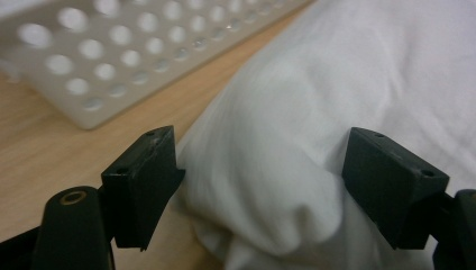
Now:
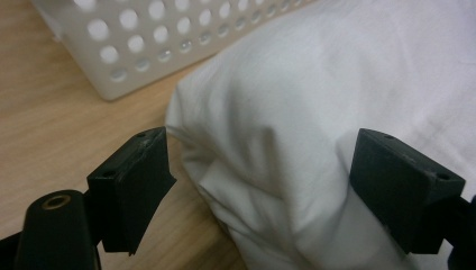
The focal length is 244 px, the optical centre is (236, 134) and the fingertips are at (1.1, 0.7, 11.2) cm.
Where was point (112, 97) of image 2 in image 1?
[91, 126]
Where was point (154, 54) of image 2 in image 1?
[127, 78]
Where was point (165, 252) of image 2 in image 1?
out of view
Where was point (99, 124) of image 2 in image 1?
[79, 155]
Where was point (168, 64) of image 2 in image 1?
[146, 86]
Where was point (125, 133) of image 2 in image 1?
[106, 162]
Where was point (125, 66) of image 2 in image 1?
[97, 95]
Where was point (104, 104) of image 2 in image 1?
[84, 133]
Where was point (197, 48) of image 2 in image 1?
[174, 65]
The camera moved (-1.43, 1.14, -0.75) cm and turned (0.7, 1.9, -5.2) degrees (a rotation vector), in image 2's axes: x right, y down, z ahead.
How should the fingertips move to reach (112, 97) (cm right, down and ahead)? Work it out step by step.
Same point in image 1: (91, 126)
Lens distortion: small
Without the rotation = (91, 126) rotated by (-0.7, -1.9, 5.2) degrees = (81, 115)
Shift in x = 81 − 112 = -31 px
Pixels from centre = 81 − 236 = -155 px
Depth = (focal length × move right − pixels from centre × move ahead) ÷ shift = (244 × (-1.43) − (-155) × (-0.75)) ÷ (-31) = (-348.92 − 116.25) ÷ (-31) = -465.17 ÷ (-31) = 15.0 cm
Right of the camera = (x − centre x) × depth ÷ focal length = (112 − 236) × 15.0 ÷ 244 = -7.6 cm
Down from the camera = (y − centre y) × depth ÷ focal length = (97 − 134) × 15.0 ÷ 244 = -2.3 cm
From the fingertips = (right, down, depth) − fingertips = (-7.6, -2.3, 15.0) − (1.1, 0.7, 11.2) = (-8.7, -3.0, 3.8) cm
Would closing now pinch that exact spot? no
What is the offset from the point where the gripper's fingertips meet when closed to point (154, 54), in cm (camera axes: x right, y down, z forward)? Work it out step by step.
Same point in image 1: (127, 78)
Lens distortion: small
Without the rotation = (127, 78) rotated by (-0.7, -1.9, 5.2) degrees = (123, 70)
Shift in x = 123 − 154 = -31 px
Pixels from centre = 123 − 236 = -113 px
Depth = (focal length × move right − pixels from centre × move ahead) ÷ shift = (244 × (-1.43) − (-113) × (-0.75)) ÷ (-31) = (-348.92 − 84.75) ÷ (-31) = -433.67 ÷ (-31) = 14.0 cm
Right of the camera = (x − centre x) × depth ÷ focal length = (154 − 236) × 14.0 ÷ 244 = -4.7 cm
Down from the camera = (y − centre y) × depth ÷ focal length = (54 − 134) × 14.0 ÷ 244 = -4.6 cm
From the fingertips = (right, down, depth) − fingertips = (-4.7, -4.6, 14.0) − (1.1, 0.7, 11.2) = (-5.8, -5.3, 2.8) cm
Would closing now pinch that exact spot? no
